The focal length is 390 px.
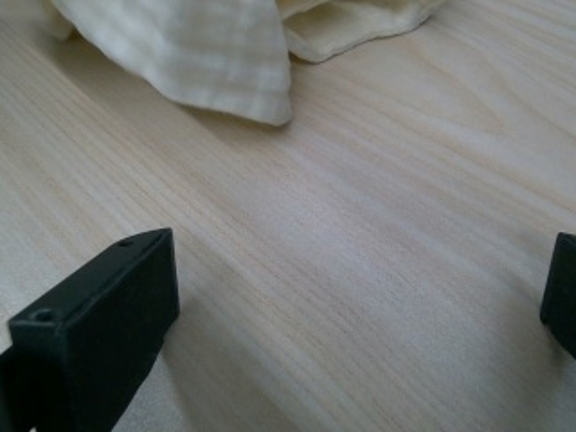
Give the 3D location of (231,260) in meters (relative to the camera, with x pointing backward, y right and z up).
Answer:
(-0.107, -0.015, -0.012)

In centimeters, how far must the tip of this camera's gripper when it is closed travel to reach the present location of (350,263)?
1.0

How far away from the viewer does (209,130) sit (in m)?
0.128

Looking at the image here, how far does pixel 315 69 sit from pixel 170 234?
0.284 ft

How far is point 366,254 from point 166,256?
52mm

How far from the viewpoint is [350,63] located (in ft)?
0.452

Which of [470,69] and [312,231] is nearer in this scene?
[312,231]

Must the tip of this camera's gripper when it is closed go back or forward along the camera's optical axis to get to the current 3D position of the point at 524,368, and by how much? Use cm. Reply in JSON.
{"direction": "back", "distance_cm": 2.3}

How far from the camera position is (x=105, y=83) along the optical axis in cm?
14.1

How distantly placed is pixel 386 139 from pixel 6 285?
114 millimetres

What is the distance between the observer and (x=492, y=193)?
0.362 ft

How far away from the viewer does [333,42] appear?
0.469 ft

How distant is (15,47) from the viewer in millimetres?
153

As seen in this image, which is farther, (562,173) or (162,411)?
(562,173)

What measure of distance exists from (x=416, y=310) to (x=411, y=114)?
6.5cm

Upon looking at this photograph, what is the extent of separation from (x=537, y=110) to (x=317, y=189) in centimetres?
7.9

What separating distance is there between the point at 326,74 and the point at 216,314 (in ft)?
0.289

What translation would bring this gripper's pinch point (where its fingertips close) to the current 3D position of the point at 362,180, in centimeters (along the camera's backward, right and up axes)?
(-0.4, 0.4, 1.7)

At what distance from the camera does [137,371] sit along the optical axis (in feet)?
0.233

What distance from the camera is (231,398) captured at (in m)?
0.091

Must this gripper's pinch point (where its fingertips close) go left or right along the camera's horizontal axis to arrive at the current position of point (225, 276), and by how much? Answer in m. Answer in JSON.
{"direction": "left", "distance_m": 0.034}

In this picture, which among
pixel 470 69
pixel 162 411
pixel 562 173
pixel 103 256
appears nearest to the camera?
pixel 103 256

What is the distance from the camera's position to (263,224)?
0.111 metres

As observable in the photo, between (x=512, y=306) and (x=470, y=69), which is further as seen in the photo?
(x=470, y=69)

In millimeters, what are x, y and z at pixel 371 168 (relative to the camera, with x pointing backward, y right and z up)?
(-117, 25, 14)

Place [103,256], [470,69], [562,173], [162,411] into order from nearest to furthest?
1. [103,256]
2. [162,411]
3. [562,173]
4. [470,69]

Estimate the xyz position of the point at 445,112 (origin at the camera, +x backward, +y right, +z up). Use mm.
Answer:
(-125, 52, 34)
